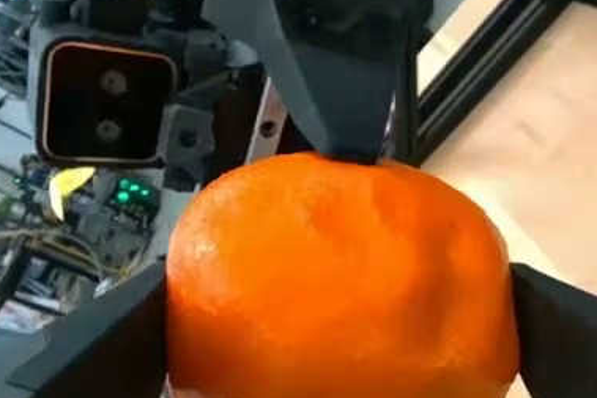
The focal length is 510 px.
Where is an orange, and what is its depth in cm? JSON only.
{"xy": [341, 305], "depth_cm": 8.4}
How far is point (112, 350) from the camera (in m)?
0.073
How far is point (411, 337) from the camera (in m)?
0.083
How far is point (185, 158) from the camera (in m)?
0.194
